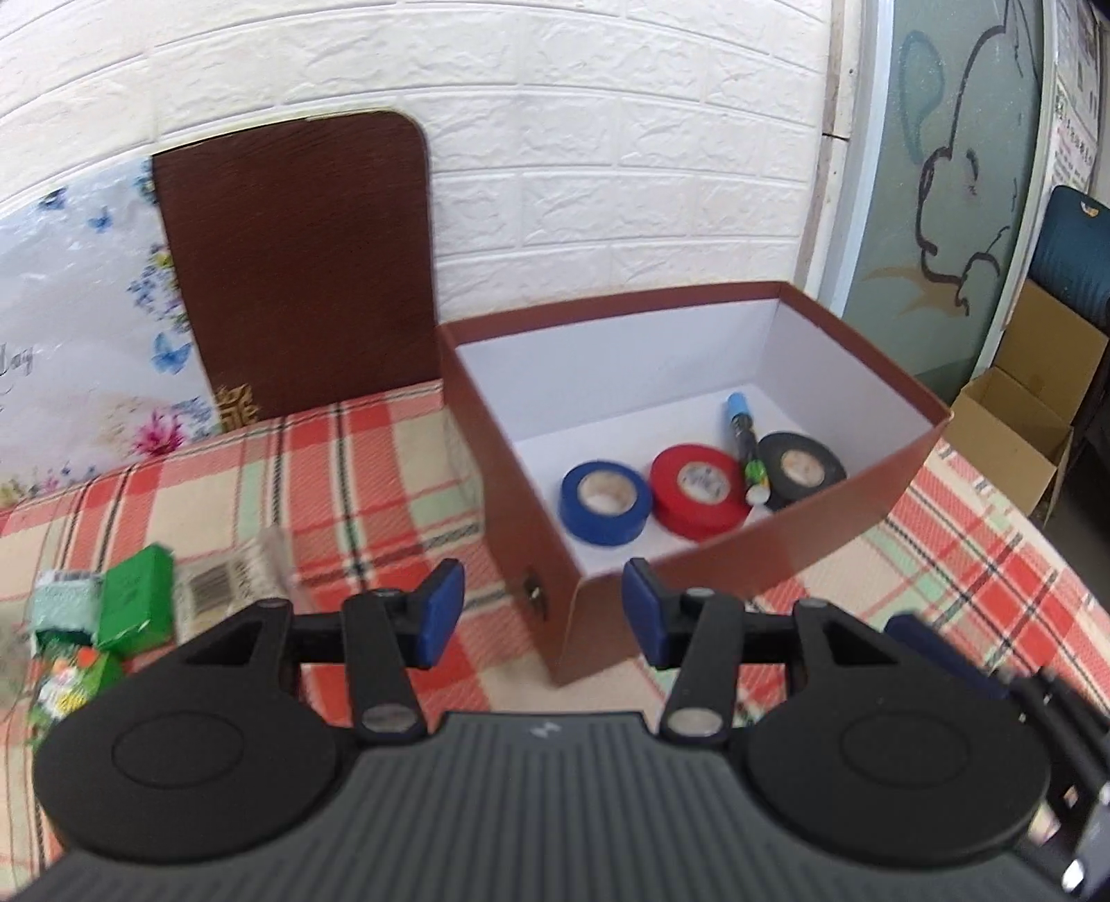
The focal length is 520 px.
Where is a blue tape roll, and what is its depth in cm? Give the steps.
Pixel: (603, 496)
Edges: (559, 499), (651, 508)
Span in pixels = sqrt((651 - 559)^2 + (508 - 499)^2) = 92 px
Actual span: about 5.5 cm
Distance = focal length * actual span / span in pixels = 520 * 5.5 / 92 = 31.1 cm
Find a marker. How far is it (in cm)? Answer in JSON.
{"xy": [753, 471], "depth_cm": 31.0}
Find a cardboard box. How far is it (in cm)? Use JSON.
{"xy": [622, 377], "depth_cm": 36.2}
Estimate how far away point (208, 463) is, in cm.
34.3
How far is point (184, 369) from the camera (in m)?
0.34
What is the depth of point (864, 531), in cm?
31.5
